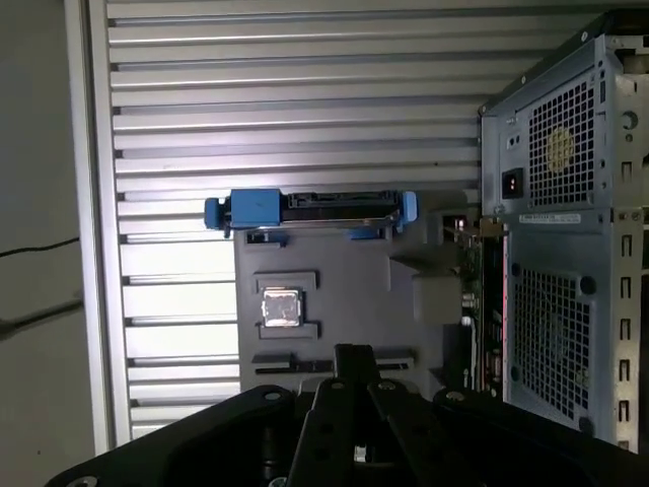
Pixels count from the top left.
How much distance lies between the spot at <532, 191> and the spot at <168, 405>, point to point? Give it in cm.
Estimated: 37.3 cm.
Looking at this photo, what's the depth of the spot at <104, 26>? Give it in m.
0.361 m, roughly.
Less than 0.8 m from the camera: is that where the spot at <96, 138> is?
Yes
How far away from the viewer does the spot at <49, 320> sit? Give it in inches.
It's roughly 22.6 in from the lens.
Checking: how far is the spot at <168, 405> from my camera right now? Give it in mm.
Depth: 382 mm.
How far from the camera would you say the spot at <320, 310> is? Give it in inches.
The depth is 14.6 in.
